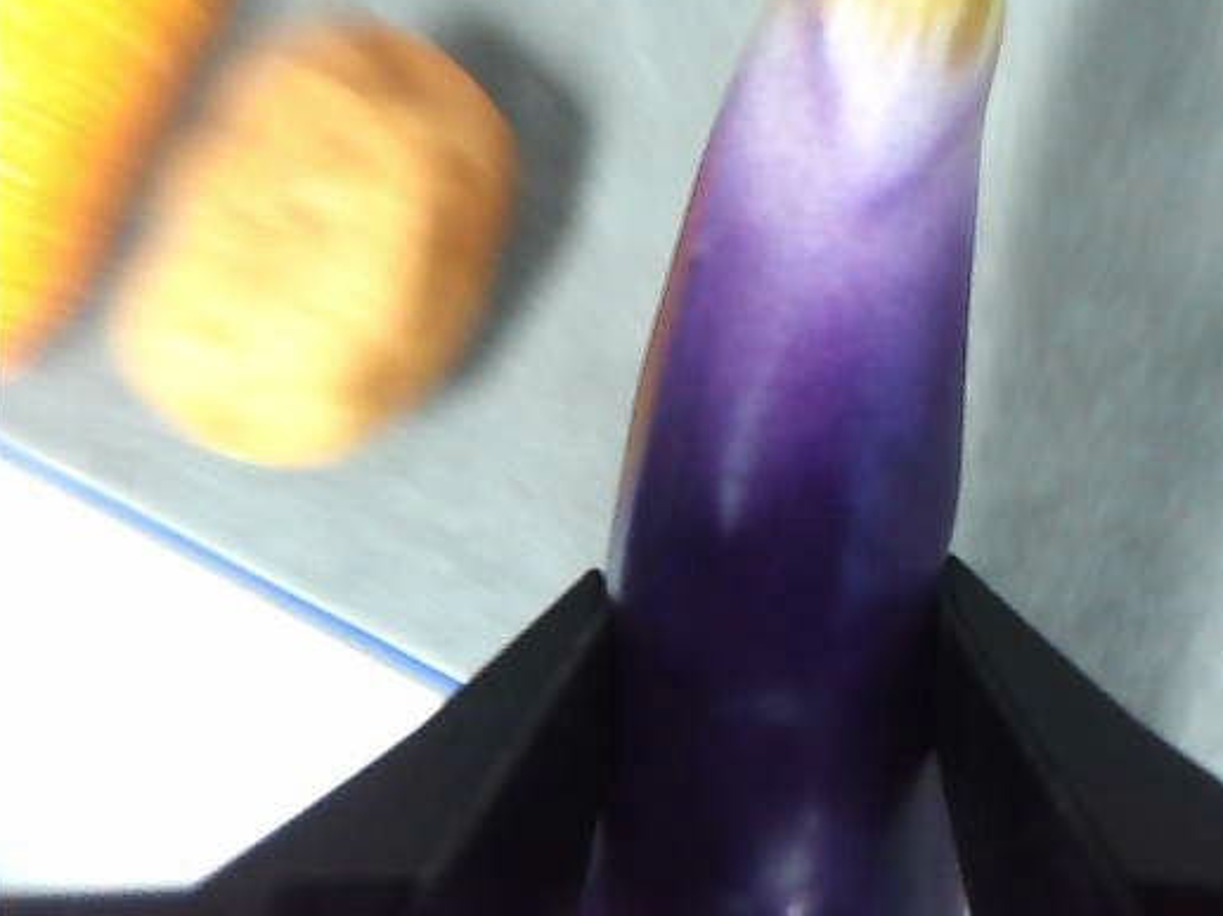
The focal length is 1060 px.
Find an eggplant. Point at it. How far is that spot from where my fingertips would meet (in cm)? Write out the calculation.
Where the fingertips would meet: pixel (774, 600), depth ≈ 12.3 cm
Eggplant: pixel (822, 375), depth ≈ 9.3 cm
Forward = object depth − fingertip depth = 9.3 − 12.3 = -3.0 cm
Right of the fingertips ≈ 0.4 cm
Down from the fingertips ≈ -2.7 cm
Distance = √(forward² + right² + down²) = √((-3.0)² + 0.4² + (-2.7)²) = 4.1 cm
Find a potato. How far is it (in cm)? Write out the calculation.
Pixel: (322, 240)
Edges: (238, 459), (408, 35)
Apparent size = √((408 − 238)² + (459 − 35)²) = 457 px
Real size ≈ 9.2 cm
Distance = focal length × real size ÷ apparent size = 1060 × 9.2 ÷ 457 = 21.3 cm
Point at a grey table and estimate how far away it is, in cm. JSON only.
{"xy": [1221, 254], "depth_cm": 21.6}
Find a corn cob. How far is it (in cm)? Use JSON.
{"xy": [86, 67], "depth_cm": 23.4}
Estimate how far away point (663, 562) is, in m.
0.09
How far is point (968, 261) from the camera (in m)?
0.10
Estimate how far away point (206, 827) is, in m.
0.27
